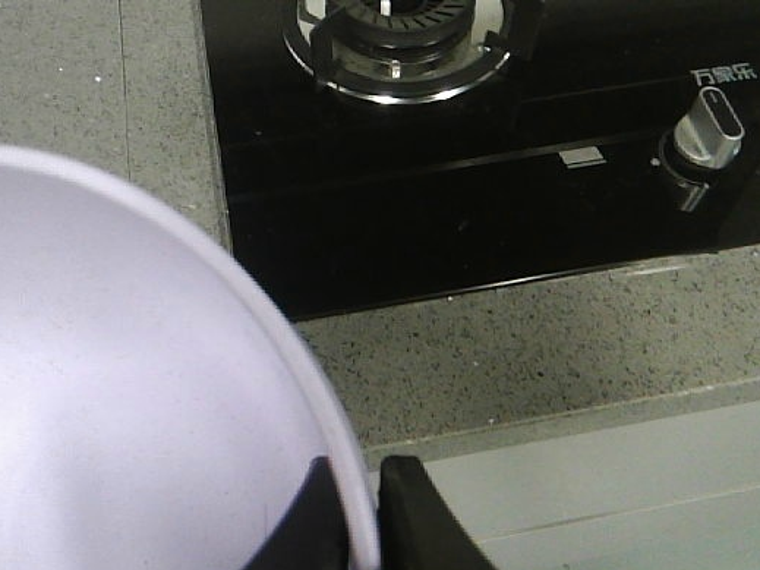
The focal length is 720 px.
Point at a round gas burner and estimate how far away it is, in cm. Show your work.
Position in the image: (384, 52)
Opposite edges: (292, 52), (507, 52)
Size in pixels = 507 - 292 = 215 px
Actual size ≈ 15.3 cm
Distance from the camera = focal length * actual size / size in pixels = 720 * 15.3 / 215 = 51.2 cm
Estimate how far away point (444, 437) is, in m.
0.395
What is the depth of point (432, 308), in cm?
43.2
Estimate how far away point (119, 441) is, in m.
0.155
